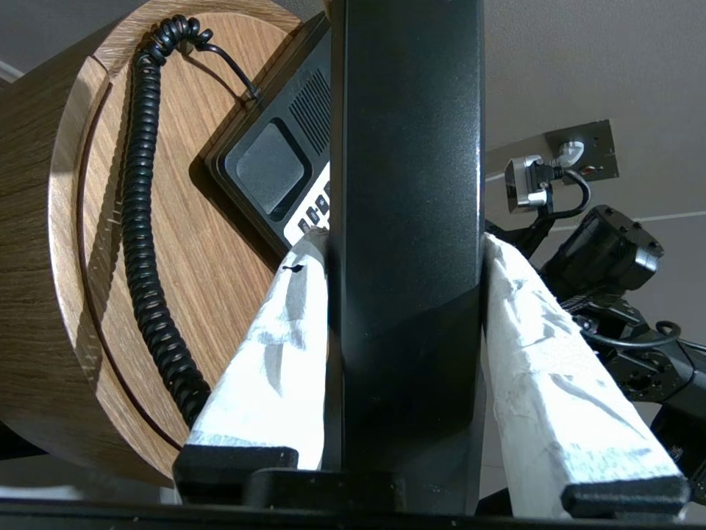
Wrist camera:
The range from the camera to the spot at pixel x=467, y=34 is 9.7 cm.
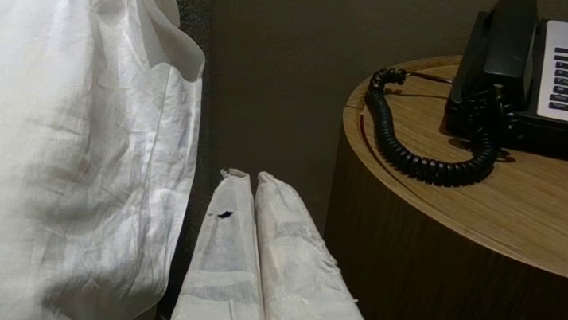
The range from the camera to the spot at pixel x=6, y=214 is 25.9 cm.
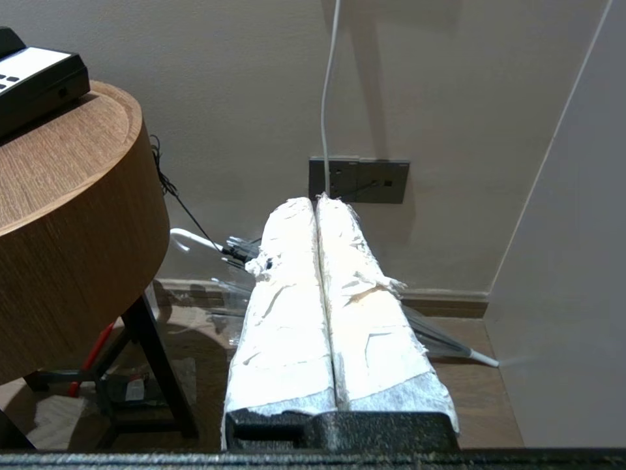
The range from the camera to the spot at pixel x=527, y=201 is 78.9 cm.
